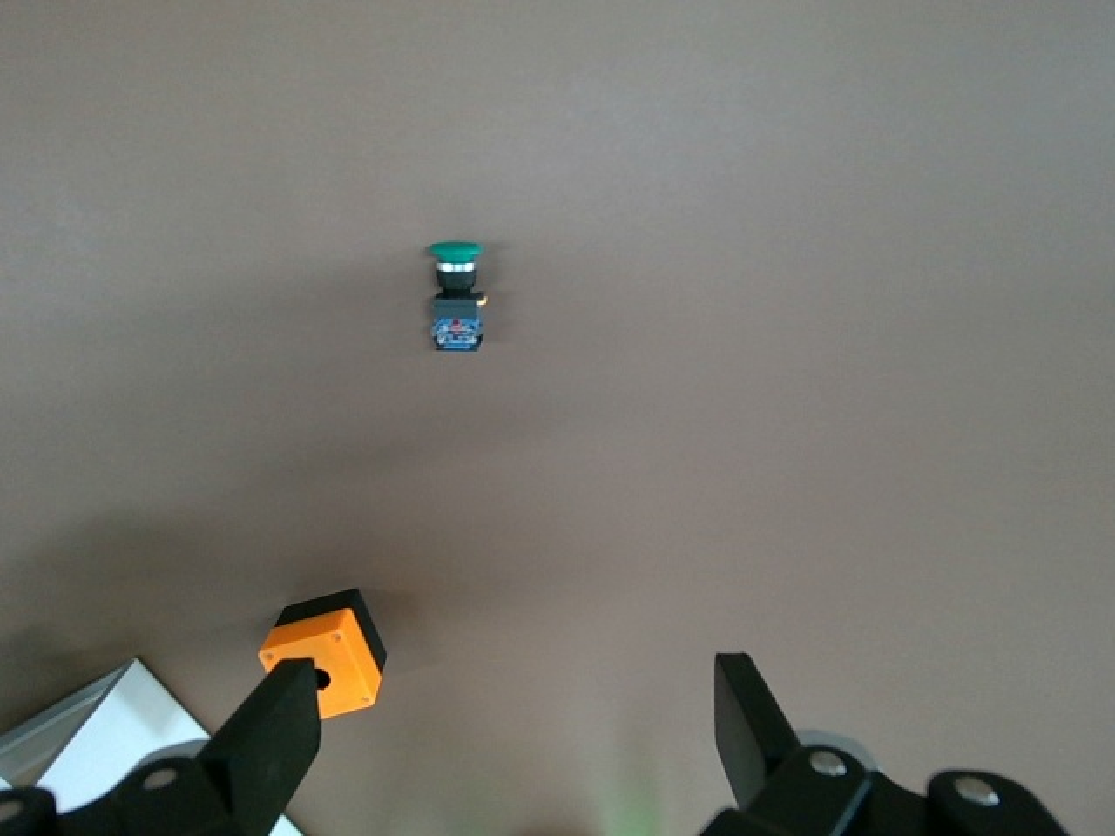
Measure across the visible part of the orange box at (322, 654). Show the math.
True span ≈ 10.0 cm
Edges: (307, 600), (339, 714)
Span in pixels = √((339 − 307)² + (714 − 600)²) = 118 px
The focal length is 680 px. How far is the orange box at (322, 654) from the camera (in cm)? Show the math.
Distance = focal length × true span / span in pixels = 680 × 10.0 / 118 = 57.6 cm
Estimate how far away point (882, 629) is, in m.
0.649
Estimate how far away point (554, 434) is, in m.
0.566
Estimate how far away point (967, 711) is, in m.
0.688
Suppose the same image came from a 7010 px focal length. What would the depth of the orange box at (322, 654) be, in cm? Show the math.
Distance = focal length × true span / span in pixels = 7010 × 10.0 / 118 = 594.1 cm
